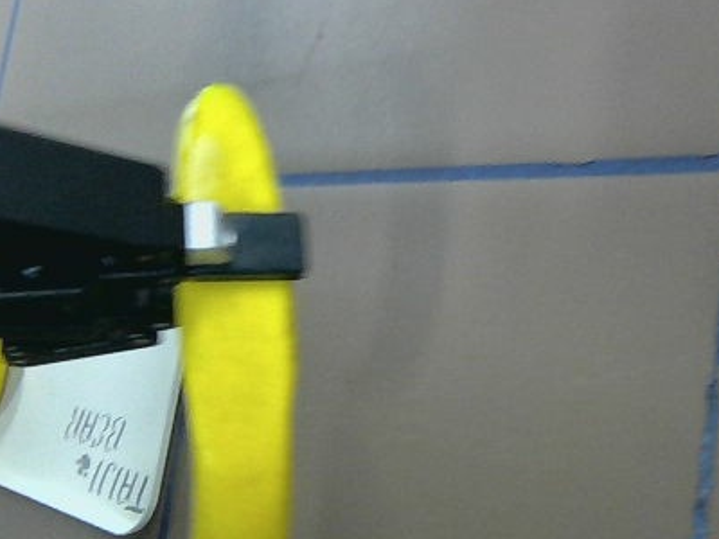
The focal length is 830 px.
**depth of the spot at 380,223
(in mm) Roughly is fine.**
565 mm.

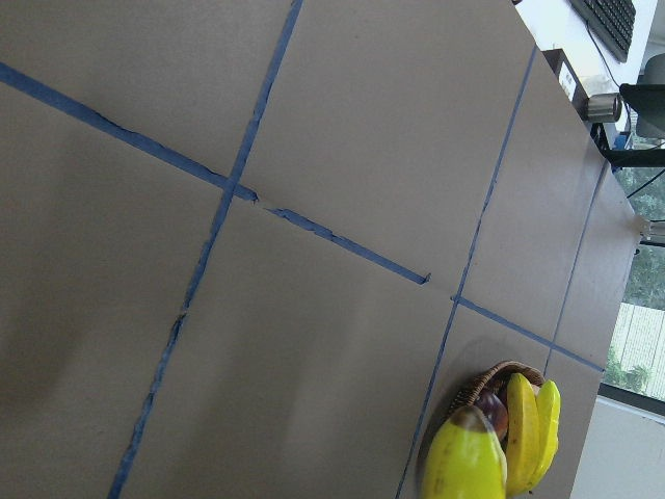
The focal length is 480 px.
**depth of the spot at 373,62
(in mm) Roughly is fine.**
483 mm.

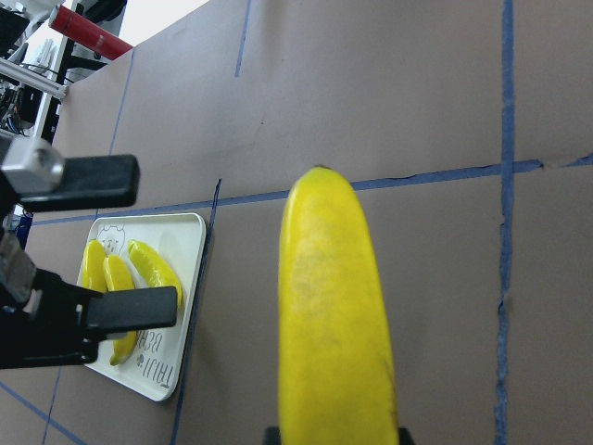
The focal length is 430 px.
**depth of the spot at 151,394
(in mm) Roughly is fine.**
610 mm.

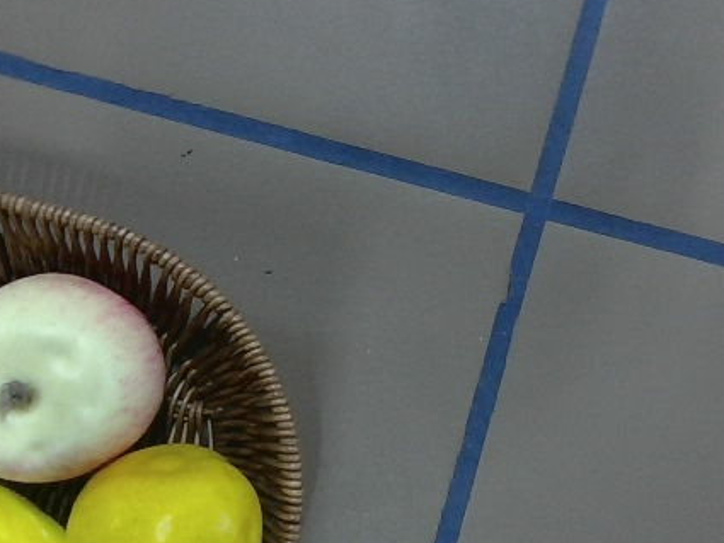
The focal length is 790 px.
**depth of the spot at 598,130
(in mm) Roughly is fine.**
349 mm.

